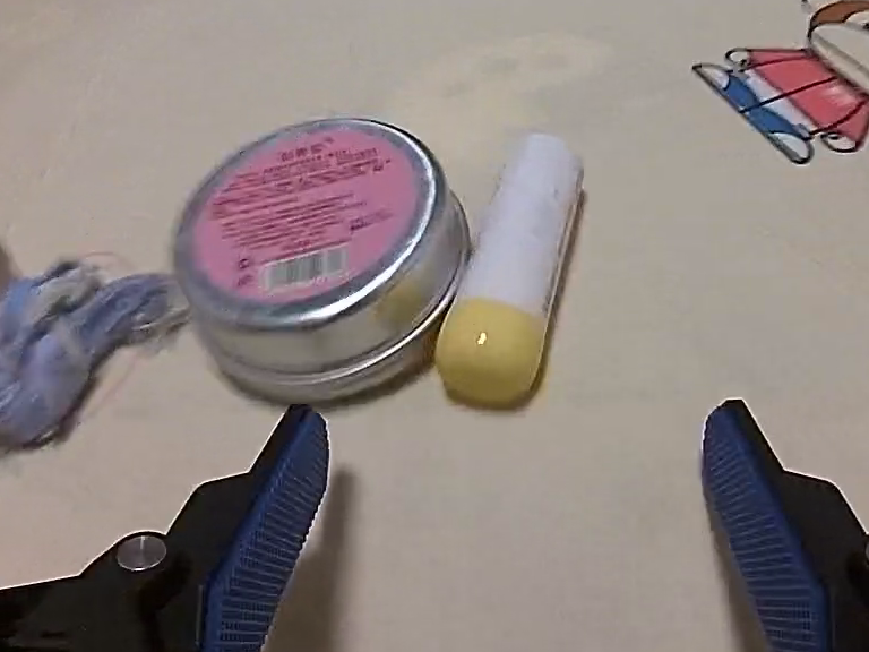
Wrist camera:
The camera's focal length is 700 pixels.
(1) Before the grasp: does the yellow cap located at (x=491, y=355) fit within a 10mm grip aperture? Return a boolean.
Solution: False
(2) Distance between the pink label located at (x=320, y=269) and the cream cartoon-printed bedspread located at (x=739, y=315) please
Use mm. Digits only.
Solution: 91
